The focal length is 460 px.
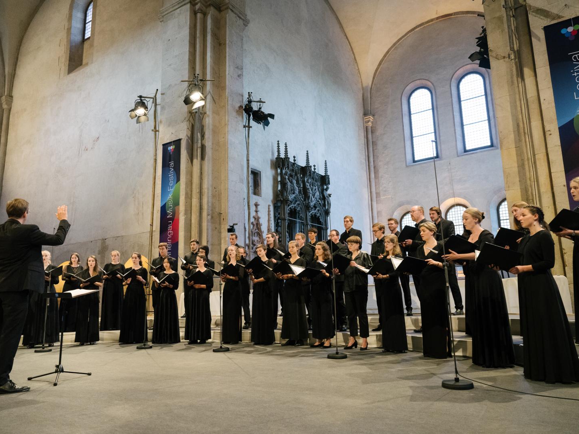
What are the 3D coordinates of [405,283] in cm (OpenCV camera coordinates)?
(196, 113, 787)

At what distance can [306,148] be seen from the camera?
1543 cm

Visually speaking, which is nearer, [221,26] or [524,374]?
[524,374]

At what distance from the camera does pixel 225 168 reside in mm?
11444

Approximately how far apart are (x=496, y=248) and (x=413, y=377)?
1.38m

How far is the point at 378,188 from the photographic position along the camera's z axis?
773 inches

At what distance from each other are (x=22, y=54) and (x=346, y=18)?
1273 centimetres

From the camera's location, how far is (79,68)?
15335 mm

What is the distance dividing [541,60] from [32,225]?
7.62 metres

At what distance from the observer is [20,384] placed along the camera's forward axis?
4.40 metres

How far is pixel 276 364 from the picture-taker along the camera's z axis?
5259mm

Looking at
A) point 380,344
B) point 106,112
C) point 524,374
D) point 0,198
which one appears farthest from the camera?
point 0,198

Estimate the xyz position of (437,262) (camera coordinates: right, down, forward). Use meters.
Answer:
(1.61, 0.49, 5.06)

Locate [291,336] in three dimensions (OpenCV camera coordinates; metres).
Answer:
(0.03, 1.84, 7.16)

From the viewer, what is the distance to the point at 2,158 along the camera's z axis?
56.0 feet

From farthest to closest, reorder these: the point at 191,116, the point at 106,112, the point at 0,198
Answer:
the point at 0,198 > the point at 106,112 > the point at 191,116

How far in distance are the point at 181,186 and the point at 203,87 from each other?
2585 mm

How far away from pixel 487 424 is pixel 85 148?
1423 cm

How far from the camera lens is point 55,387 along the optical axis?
164 inches

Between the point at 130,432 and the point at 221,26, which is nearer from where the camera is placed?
the point at 130,432

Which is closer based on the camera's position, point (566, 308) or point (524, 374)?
point (524, 374)

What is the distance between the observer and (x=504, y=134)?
7.73 meters

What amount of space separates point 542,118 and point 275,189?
7.69m
